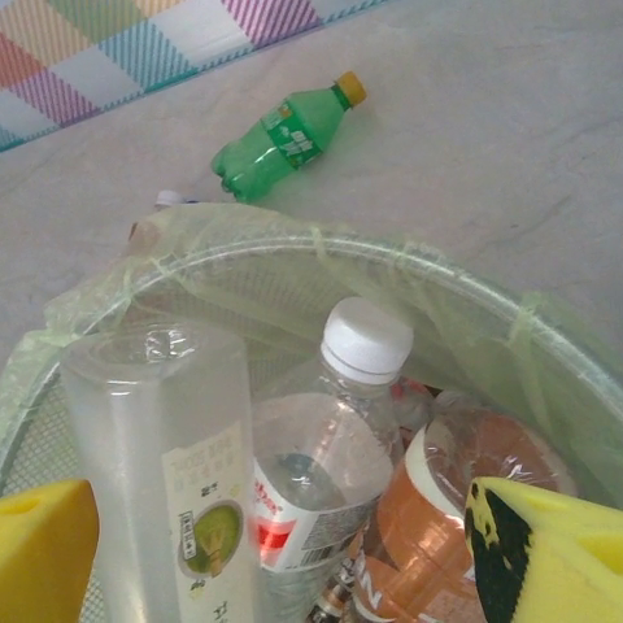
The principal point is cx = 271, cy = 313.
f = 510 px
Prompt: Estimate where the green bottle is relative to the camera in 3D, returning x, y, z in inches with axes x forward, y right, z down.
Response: (18.5, 0.8, -6.5)

